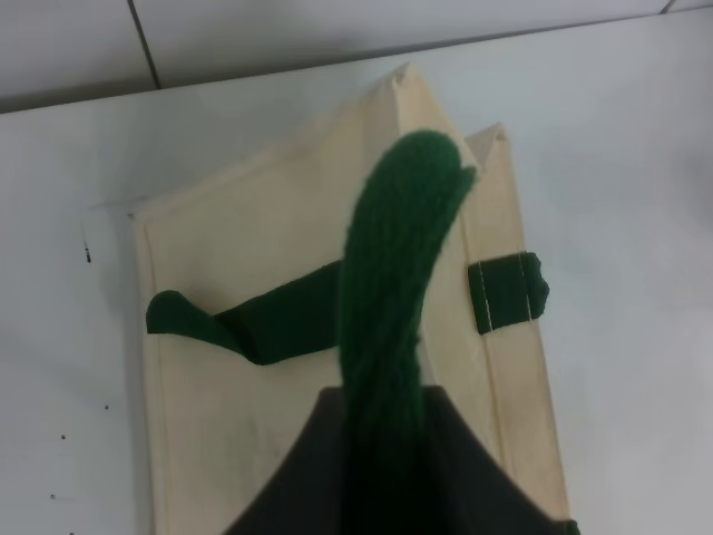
From where this photo was taken, how far away is the spot at pixel (557,58)?
A. 23.7cm B. 101.1cm C. 48.9cm D. 11.4cm
Answer:
C
checking depth order, the spot at pixel (300,349) or the spot at pixel (145,215) nearer the camera?
A. the spot at pixel (300,349) B. the spot at pixel (145,215)
Answer:
A
Tell me the distance between the camera and the spot at pixel (528,124).
A. 101.9cm B. 69.0cm C. 46.7cm
Answer:
C
Report the point-to-point distance between the spot at pixel (557,58) and the spot at pixel (300,349).
A. 19.1cm B. 29.5cm C. 45.6cm
Answer:
B
Tell me the distance between the spot at pixel (145,215) and the spot at pixel (223,333).
A. 14.9cm B. 10.6cm
Answer:
B
